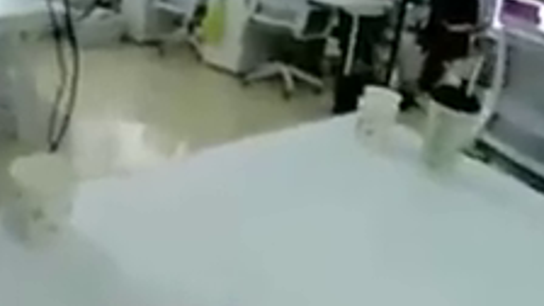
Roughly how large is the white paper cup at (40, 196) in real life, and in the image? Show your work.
Physical span ≈ 9.3 cm
Edges: (40, 154), (40, 239)
Apparent span = 239 - 154 = 85 px
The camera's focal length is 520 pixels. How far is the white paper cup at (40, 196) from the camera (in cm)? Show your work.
Depth = focal length · physical span / apparent span = 520 · 9.3 / 85 = 56.9 cm
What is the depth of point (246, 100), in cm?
344.8
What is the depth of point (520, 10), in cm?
218.6
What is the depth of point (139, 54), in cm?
425.0
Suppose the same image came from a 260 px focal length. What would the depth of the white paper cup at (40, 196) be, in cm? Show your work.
Depth = focal length · physical span / apparent span = 260 · 9.3 / 85 = 28.4 cm
